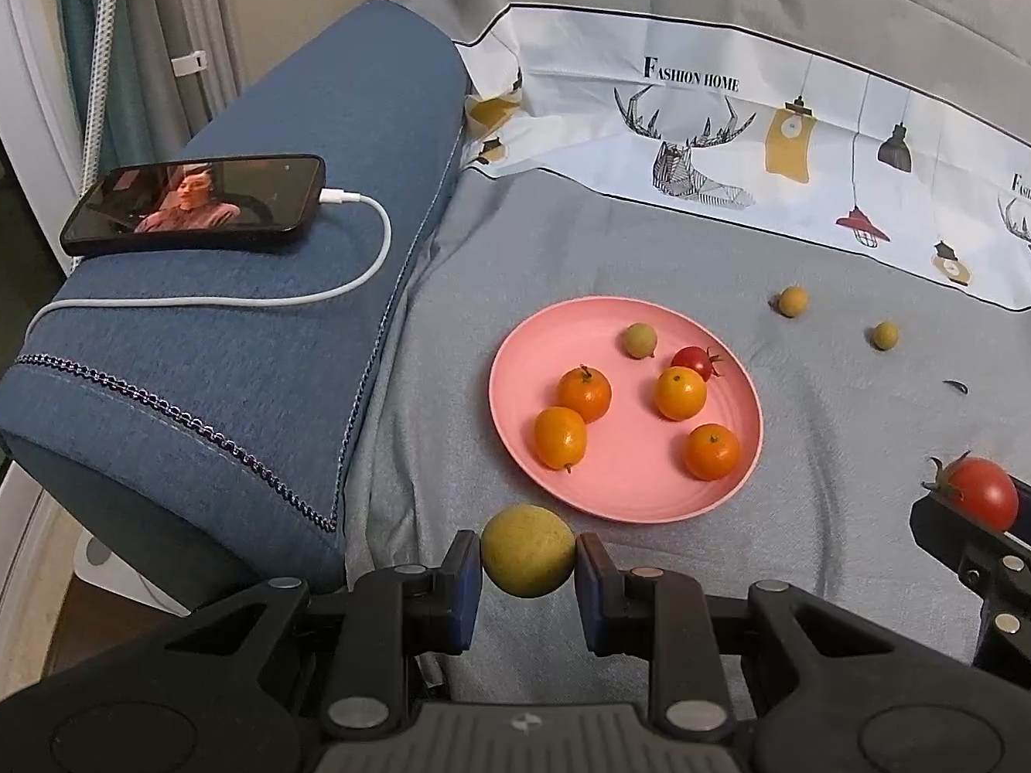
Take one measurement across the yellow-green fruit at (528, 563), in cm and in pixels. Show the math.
Actual span: about 2.3 cm
Endpoints: (528, 505), (528, 598)
Span in the image = 598 - 505 = 93 px
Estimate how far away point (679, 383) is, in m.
0.40
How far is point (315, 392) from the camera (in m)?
0.29
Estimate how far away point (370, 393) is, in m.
0.39
